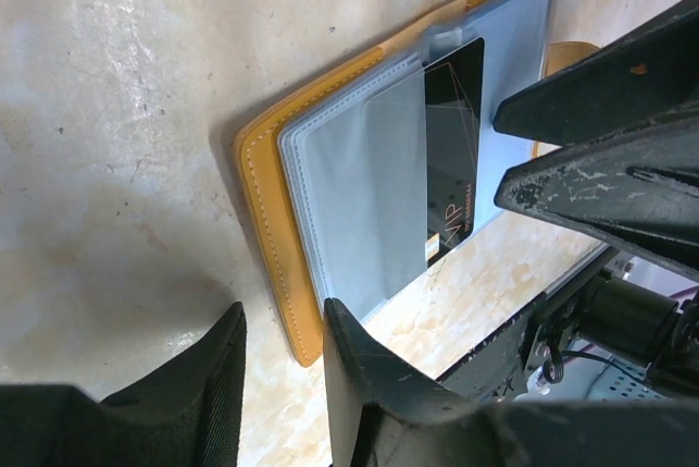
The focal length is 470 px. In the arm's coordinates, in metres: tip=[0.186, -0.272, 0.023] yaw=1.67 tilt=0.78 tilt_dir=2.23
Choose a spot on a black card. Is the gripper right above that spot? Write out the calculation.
Black card: at (453, 74)
Where the gripper would land: (273, 301)
Gap right in the picture ≈ 0.067 m
Gap up in the picture ≈ 0.066 m
Picture right, in the arm's axes = (cos(yaw), sin(yaw)) = (cos(1.67), sin(1.67)) = (-0.099, 0.995)
Picture up, in the arm's axes = (-sin(yaw), cos(yaw)) = (-0.995, -0.099)
Move = gap right · picture right + gap up · picture up = 0.067 · (-0.099, 0.995) + 0.066 · (-0.995, -0.099) = (-0.072, 0.060) m
New position = tip + move = (0.186, -0.272) + (-0.072, 0.060) = (0.114, -0.212) m
Distance to move = √((-0.072)² + 0.060²) = 0.094 m
Lined up (within 0.02 m)? 0.094 ≥ 0.02, so no
